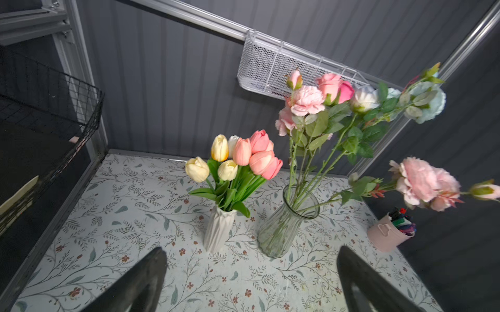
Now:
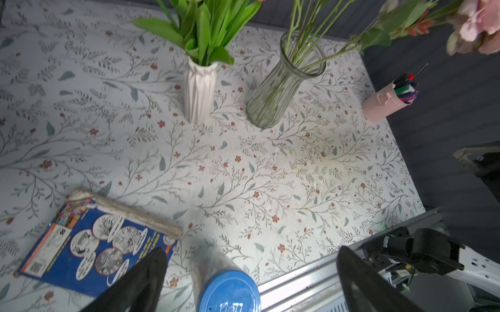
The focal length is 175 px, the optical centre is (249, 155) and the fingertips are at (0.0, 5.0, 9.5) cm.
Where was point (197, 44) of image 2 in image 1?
[225, 201]
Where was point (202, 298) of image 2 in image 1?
out of view
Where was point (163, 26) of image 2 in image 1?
[205, 192]
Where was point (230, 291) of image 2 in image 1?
out of view
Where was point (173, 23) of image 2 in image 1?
[211, 188]
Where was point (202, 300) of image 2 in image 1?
out of view
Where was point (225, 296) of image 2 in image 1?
out of view
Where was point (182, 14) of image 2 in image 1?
[219, 185]
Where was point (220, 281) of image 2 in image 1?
out of view
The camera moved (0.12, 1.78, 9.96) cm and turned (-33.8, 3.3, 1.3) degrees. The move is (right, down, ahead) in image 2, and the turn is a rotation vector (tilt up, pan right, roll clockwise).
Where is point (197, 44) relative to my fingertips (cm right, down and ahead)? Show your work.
In image 1: (225, 201)
Lens distortion: small, but non-square pixels can throw off triangulation
Depth by eye ≈ 24.0 cm
Right of the camera ≈ -7.2 cm
Down from the camera ≈ -14.4 cm
Offset = (right, down, depth) - fingertips = (-7.2, -14.4, 24.0) - (0.0, 5.0, 9.5) = (-7.2, -19.4, 14.5) cm
Between the fingers? no
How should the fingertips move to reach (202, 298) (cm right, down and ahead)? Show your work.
In image 1: out of view, so can't triangulate
Depth by eye ≈ 16.8 cm
Right of the camera ≈ -4.6 cm
Down from the camera ≈ 12.9 cm
Offset = (right, down, depth) - fingertips = (-4.6, 12.9, 16.8) - (0.0, 5.0, 9.5) = (-4.6, 7.9, 7.3) cm
Between the fingers? no
